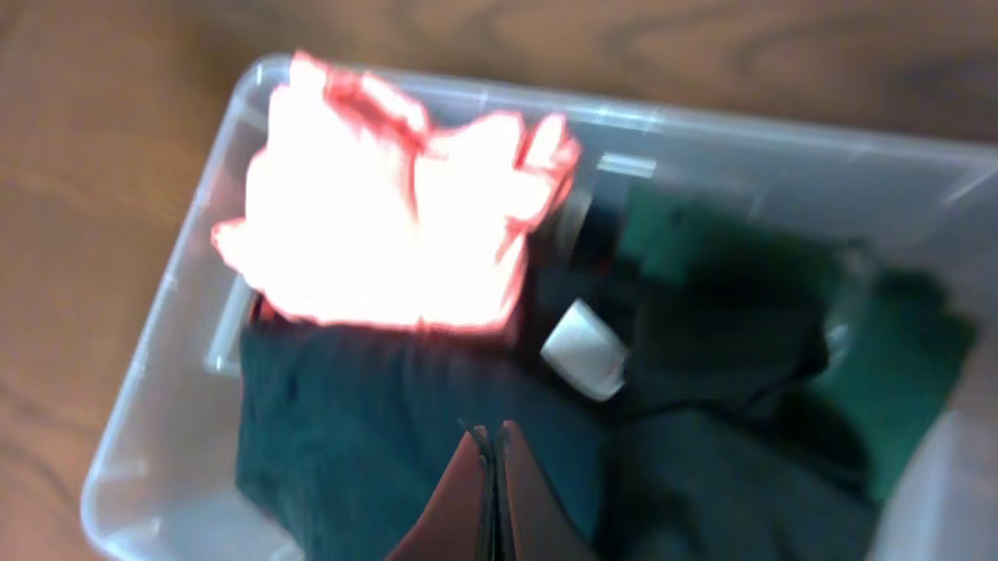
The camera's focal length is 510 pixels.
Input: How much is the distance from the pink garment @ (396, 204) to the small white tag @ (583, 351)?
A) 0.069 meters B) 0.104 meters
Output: B) 0.104 meters
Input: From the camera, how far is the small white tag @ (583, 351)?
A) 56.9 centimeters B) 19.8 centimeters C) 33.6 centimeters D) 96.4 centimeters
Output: B) 19.8 centimeters
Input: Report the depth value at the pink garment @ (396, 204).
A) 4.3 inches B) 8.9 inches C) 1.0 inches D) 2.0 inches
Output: B) 8.9 inches
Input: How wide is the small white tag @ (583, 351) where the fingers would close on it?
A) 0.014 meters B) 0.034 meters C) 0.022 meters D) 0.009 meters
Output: B) 0.034 meters
